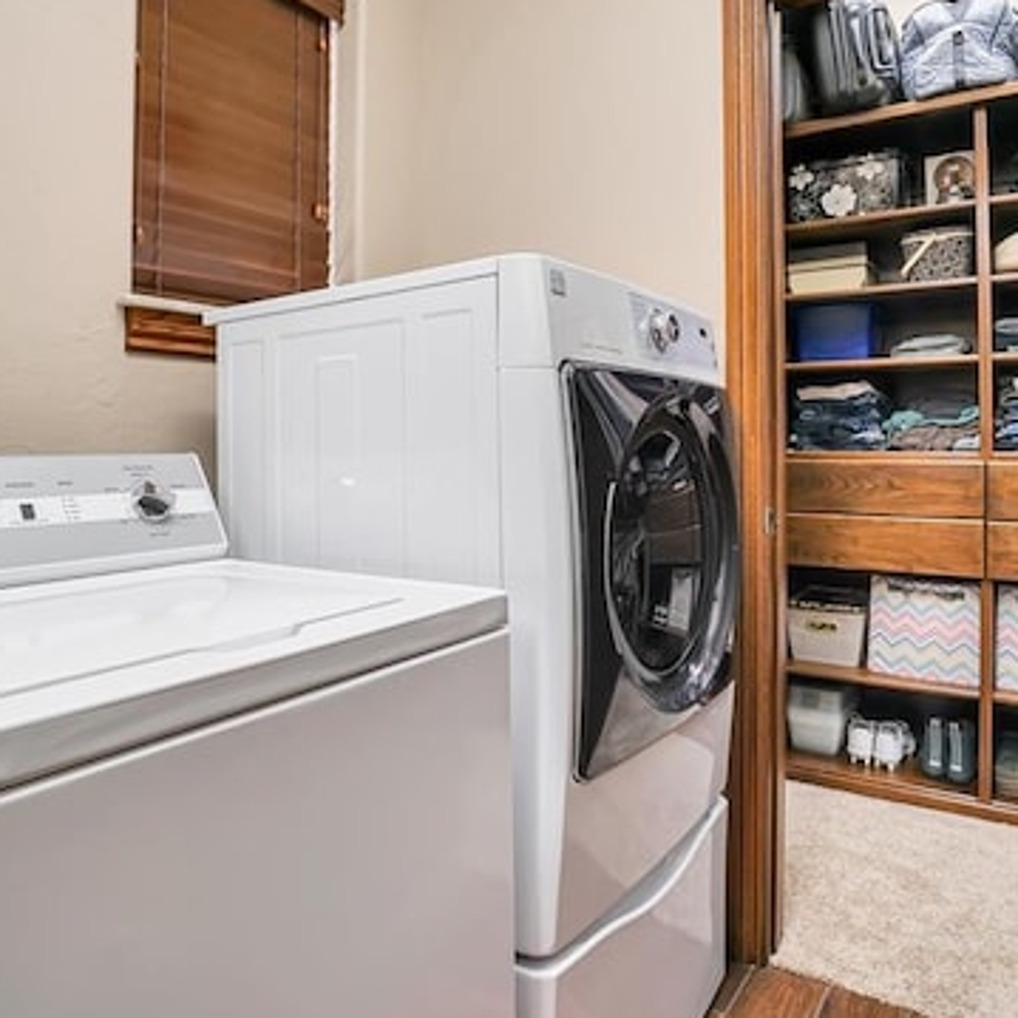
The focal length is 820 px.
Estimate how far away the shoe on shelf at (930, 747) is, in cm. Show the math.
Opposite edges: (932, 716), (932, 778)
Physical size: about 19.4 cm
Size in the image = 778 - 716 = 62 px
Depth = focal length * physical size / size in the image = 820 * 19.4 / 62 = 256.6 cm
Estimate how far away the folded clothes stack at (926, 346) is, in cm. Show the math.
Opposite edges: (890, 348), (972, 345)
Physical size: about 26.5 cm
Size in the image = sqrt((972 - 890)^2 + (348 - 345)^2) = 82 px
Depth = focal length * physical size / size in the image = 820 * 26.5 / 82 = 265.0 cm
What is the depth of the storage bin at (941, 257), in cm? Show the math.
Opposite edges: (900, 252), (974, 252)
Physical size: about 23.5 cm
Size in the image = 974 - 900 = 74 px
Depth = focal length * physical size / size in the image = 820 * 23.5 / 74 = 260.4 cm
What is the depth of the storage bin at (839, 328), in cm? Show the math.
Opposite edges: (790, 332), (878, 332)
Physical size: about 29.6 cm
Size in the image = 878 - 790 = 88 px
Depth = focal length * physical size / size in the image = 820 * 29.6 / 88 = 275.8 cm
